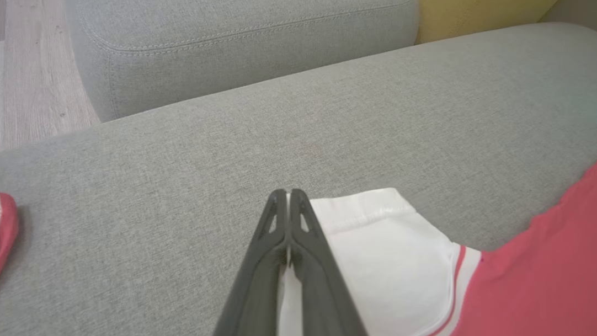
Input: How far off is the surface at (x=469, y=293) from whoever took this picture? I need it in m. Answer in JSON.
Output: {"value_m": 0.167}
Input: I'd like the distance from the camera to the surface at (x=443, y=25). I need it in m. Answer in JSON.
Output: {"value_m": 0.526}
Input: Quick one: depth of the surface at (x=157, y=47)? I need it in m. Answer in JSON.
Output: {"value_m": 0.314}
